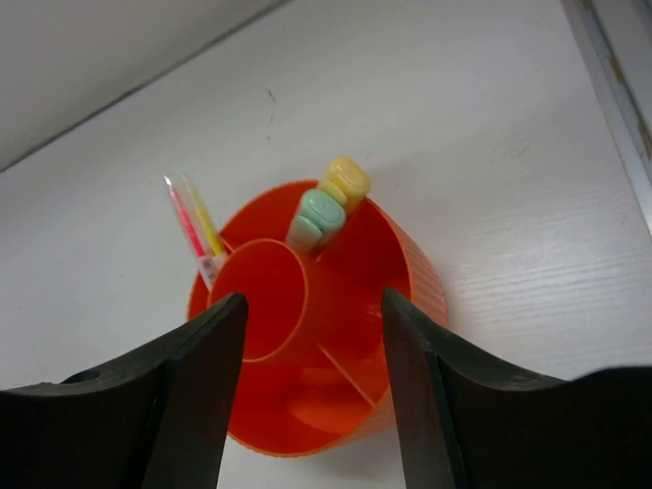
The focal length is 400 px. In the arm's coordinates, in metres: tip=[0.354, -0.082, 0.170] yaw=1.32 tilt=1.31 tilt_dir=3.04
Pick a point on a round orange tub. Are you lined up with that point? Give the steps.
Round orange tub: at (313, 394)
Spot straight below the gripper: (428, 350)
Error right in the picture ≈ -0.076 m
Error up in the picture ≈ -0.026 m
Picture right, in the arm's axes = (cos(yaw), sin(yaw)) = (cos(1.32), sin(1.32)) = (0.248, 0.969)
Picture up, in the arm's axes = (-sin(yaw), cos(yaw)) = (-0.969, 0.248)
Move = error right * picture right + error up * picture up = -0.076 * (0.248, 0.969) + (-0.026) * (-0.969, 0.248) = (0.006, -0.080) m
New position = tip + move = (0.354, -0.082) + (0.006, -0.080) = (0.360, -0.162) m
Length of the move = sqrt(0.006^2 + (-0.080)^2) = 0.080 m
Lined up (within 0.02 m)? 0.080 >= 0.02, so no
